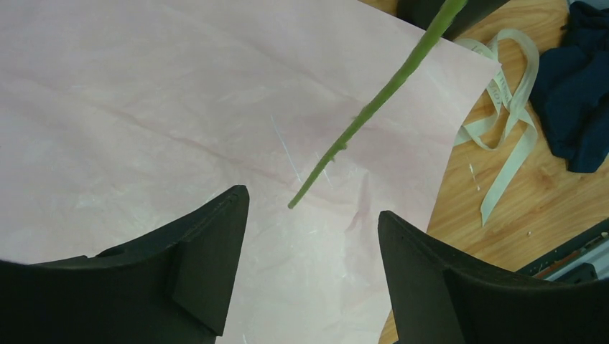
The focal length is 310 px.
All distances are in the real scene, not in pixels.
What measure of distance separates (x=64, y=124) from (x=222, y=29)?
0.200 m

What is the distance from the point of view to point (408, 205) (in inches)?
15.68

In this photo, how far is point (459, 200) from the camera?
453 mm

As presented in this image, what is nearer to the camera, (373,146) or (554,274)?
(373,146)

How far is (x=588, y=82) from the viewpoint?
45.3 cm

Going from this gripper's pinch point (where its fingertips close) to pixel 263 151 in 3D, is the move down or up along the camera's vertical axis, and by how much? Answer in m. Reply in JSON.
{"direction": "up", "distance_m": 0.047}

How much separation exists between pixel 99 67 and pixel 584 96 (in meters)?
0.654

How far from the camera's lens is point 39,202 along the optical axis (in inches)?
12.33

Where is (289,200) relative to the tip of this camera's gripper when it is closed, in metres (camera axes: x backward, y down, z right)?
(-0.232, 0.012, -0.025)

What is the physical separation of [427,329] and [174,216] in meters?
0.321

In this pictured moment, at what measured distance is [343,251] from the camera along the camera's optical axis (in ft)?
1.304

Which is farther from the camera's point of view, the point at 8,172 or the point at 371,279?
the point at 371,279

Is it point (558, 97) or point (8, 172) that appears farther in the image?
point (558, 97)

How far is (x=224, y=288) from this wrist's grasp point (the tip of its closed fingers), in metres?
0.051

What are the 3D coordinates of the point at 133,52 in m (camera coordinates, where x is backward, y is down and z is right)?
(-0.340, -0.136, -0.196)

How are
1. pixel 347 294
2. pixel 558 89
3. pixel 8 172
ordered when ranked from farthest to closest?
pixel 558 89, pixel 347 294, pixel 8 172

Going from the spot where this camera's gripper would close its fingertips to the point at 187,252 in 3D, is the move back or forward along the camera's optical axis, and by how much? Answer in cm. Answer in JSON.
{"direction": "back", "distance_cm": 6.4}

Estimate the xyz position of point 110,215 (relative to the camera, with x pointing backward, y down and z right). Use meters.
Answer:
(-0.331, 0.043, -0.214)

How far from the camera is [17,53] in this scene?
0.311 metres

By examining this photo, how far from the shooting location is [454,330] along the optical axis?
6.9 centimetres

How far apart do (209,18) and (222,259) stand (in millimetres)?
340

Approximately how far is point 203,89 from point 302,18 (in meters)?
0.157

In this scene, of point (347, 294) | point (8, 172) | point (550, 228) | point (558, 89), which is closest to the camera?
point (8, 172)

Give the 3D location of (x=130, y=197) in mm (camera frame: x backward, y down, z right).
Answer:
(-336, 24, -196)

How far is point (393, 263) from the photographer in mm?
121

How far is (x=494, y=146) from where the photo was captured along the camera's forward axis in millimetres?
472

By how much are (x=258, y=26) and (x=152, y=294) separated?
1.235 feet
